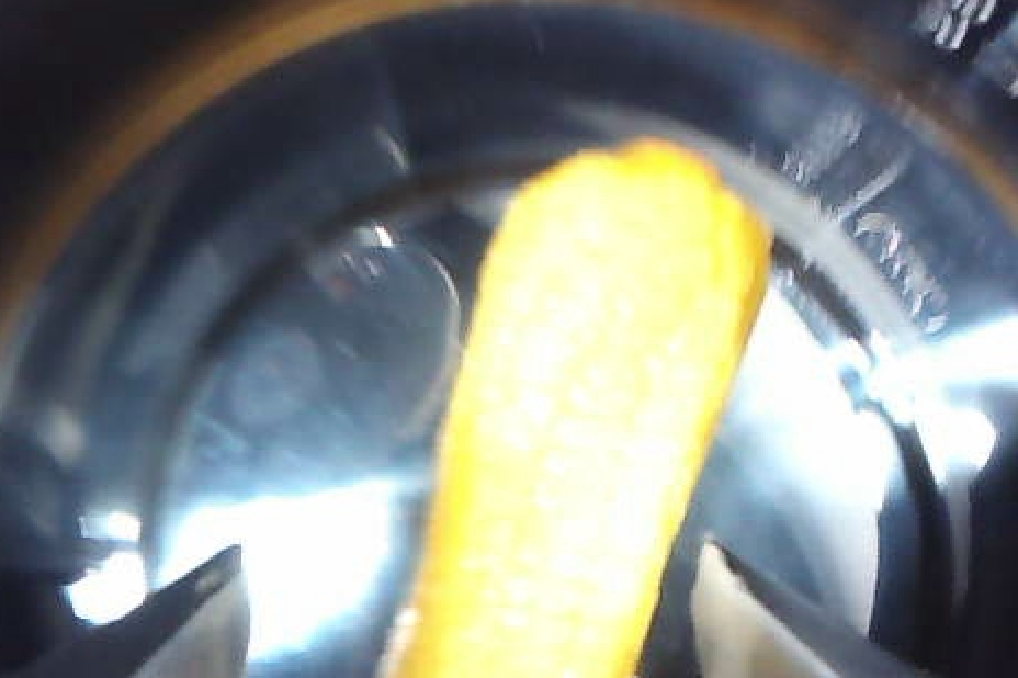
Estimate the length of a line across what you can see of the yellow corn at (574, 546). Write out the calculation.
Physical span ≈ 3.1 cm
Endpoints: (430, 504), (664, 572)
Span in the image = √((664 − 430)² + (572 − 504)²) = 244 px
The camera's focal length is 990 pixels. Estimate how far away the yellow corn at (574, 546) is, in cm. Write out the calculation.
Distance = focal length × physical span ÷ span in the image = 990 × 3.1 ÷ 244 = 12.6 cm
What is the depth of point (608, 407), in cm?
12.3
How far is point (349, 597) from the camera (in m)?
0.171
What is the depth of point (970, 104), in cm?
15.2
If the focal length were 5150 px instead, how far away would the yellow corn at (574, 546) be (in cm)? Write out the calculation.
Distance = focal length × physical span ÷ span in the image = 5150 × 3.1 ÷ 244 = 65.4 cm
